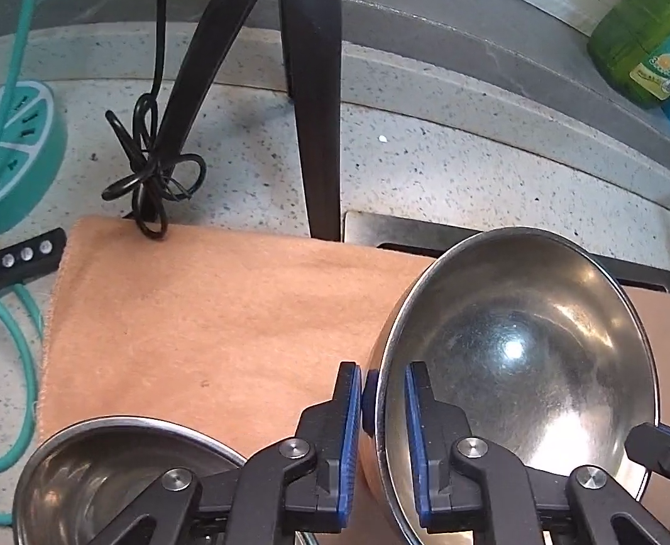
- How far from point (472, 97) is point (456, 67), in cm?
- 3 centimetres
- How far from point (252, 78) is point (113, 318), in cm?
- 19 centimetres
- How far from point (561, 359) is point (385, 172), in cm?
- 17 centimetres
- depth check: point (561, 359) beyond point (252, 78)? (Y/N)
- N
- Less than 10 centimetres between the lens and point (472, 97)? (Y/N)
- N
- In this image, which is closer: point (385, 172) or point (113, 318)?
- point (113, 318)
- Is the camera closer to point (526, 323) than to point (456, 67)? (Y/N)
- Y
